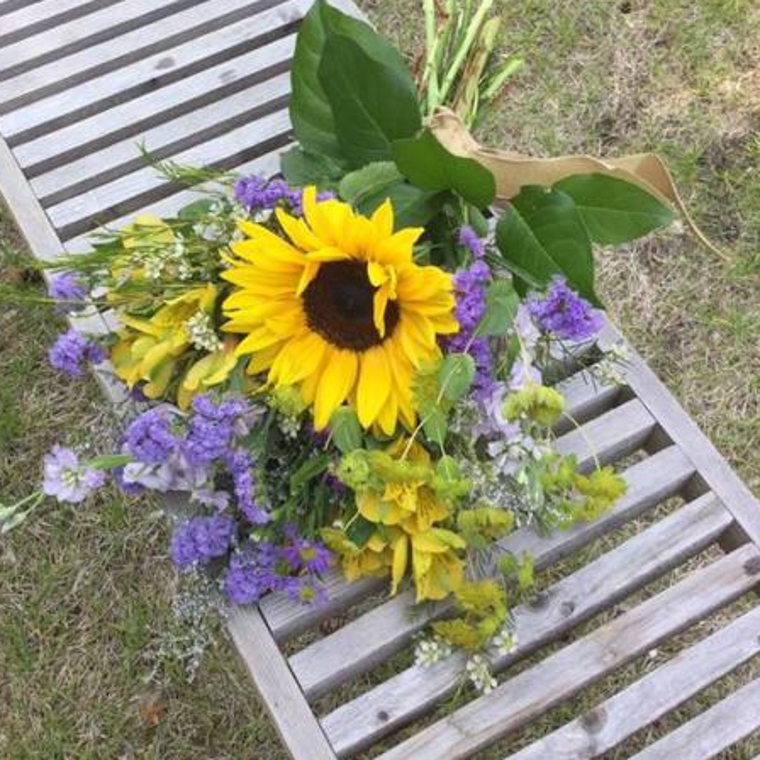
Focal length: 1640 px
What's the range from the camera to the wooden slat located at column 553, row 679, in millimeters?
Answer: 1215 millimeters.
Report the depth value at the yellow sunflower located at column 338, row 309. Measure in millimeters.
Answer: 1068 millimeters.
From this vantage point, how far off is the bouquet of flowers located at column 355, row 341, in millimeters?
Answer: 1076 millimeters.
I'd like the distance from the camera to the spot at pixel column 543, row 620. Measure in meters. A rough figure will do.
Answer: 1.22 meters.
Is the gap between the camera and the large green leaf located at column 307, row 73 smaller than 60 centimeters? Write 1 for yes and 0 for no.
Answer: 0
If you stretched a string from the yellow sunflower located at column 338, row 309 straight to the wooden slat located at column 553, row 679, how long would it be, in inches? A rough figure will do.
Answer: 13 inches.
